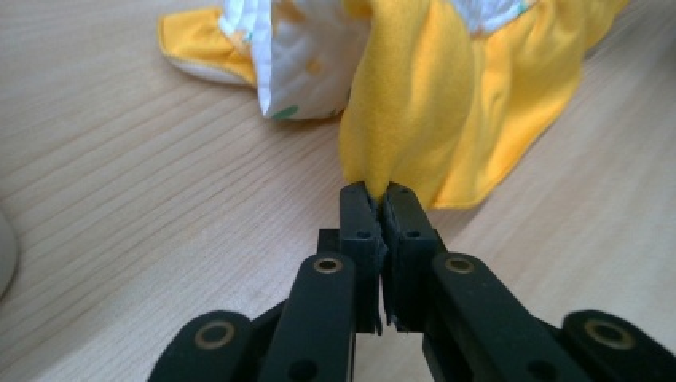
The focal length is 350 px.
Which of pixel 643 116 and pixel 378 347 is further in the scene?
pixel 643 116

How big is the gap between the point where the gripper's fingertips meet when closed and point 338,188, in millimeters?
55

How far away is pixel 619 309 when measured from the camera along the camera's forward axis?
0.508ft

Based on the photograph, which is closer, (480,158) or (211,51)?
(480,158)

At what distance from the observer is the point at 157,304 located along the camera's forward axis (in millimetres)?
133

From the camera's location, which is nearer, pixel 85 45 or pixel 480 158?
pixel 480 158

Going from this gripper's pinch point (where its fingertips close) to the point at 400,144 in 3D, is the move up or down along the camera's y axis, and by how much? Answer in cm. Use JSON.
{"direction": "up", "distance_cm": 2.0}

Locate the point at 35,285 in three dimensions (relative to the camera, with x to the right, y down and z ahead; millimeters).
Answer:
(-116, 36, 131)

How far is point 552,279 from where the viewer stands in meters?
0.158

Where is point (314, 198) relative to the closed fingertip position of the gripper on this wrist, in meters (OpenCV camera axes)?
(-0.021, -0.004, 0.050)

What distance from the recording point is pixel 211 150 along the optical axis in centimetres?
16.8

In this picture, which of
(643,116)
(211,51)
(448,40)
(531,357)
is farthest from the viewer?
(643,116)

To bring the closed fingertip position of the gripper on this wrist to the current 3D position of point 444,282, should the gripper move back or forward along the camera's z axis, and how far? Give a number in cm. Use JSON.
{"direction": "back", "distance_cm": 4.6}

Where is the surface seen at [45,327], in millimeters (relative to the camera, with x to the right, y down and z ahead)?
(-107, 50, 125)

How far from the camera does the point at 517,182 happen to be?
18.1 cm

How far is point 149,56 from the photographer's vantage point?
0.628ft

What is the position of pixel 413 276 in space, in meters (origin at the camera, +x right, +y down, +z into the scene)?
(0.017, 0.019, 0.078)

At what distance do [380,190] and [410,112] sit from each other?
2.4 centimetres

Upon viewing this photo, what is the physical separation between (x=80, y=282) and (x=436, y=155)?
0.469ft

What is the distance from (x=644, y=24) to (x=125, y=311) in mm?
386

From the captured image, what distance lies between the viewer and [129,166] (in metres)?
0.159

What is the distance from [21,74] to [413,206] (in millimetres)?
210

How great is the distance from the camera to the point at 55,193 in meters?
0.149

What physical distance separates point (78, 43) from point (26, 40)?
1.01 inches

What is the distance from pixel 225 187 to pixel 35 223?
77 millimetres

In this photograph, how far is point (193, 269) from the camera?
0.463ft

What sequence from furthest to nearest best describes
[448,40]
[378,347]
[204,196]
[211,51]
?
1. [211,51]
2. [204,196]
3. [378,347]
4. [448,40]
